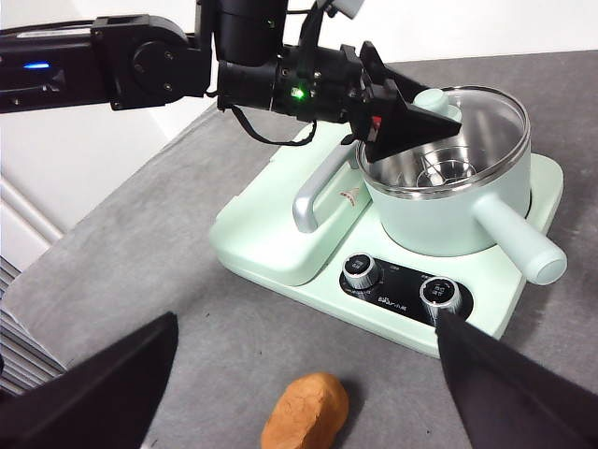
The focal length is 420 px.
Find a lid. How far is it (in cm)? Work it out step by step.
Pixel: (503, 130)
Edge pixels: (385, 192), (517, 100)
Apparent size = sqrt((517 - 385)**2 + (192 - 100)**2) = 161 px
Physical size ~ 13.9 cm
Depth = focal length * physical size / apparent size = 420 * 13.9 / 161 = 36.3 cm
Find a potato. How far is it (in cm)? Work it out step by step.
Pixel: (306, 420)
Edge pixels: (273, 410), (348, 410)
Apparent size = 348 - 273 = 75 px
Physical size ~ 6.8 cm
Depth = focal length * physical size / apparent size = 420 * 6.8 / 75 = 38.1 cm
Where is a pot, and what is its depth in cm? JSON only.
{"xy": [451, 196], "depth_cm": 35.2}
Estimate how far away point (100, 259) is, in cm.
74.1
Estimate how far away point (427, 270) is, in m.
0.409
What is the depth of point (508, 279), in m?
0.371
